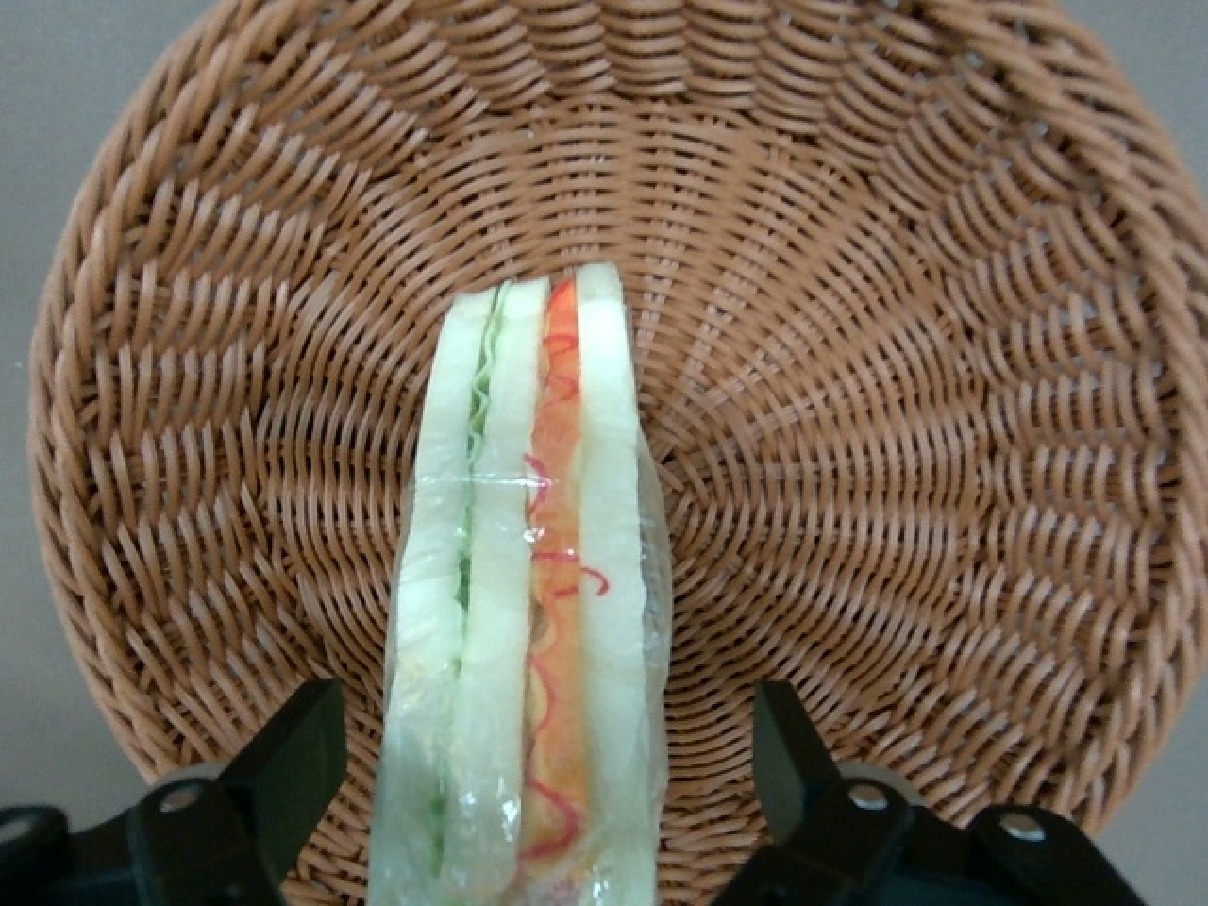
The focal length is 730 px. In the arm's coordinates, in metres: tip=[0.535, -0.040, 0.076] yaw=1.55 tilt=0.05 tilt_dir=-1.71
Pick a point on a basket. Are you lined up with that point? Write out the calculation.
Basket: pixel (903, 227)
Going straight down, the gripper lands at: (554, 697)
Offset right in the picture ≈ 0.091 m
Offset up in the picture ≈ 0.109 m
Picture right, in the arm's axes = (cos(yaw), sin(yaw)) = (cos(1.55), sin(1.55)) = (0.021, 1.000)
Picture up, in the arm's axes = (-sin(yaw), cos(yaw)) = (-1.000, 0.021)
Move = offset right × picture right + offset up × picture up = 0.091 × (0.021, 1.000) + 0.109 × (-1.000, 0.021) = (-0.107, 0.093) m
Target = tip + move = (0.535, -0.040) + (-0.107, 0.093) = (0.428, 0.053) m
Length of the move = √((-0.107)² + 0.093²) = 0.142 m
Lined up (within 0.02 m)? 0.142 ≥ 0.02, so no
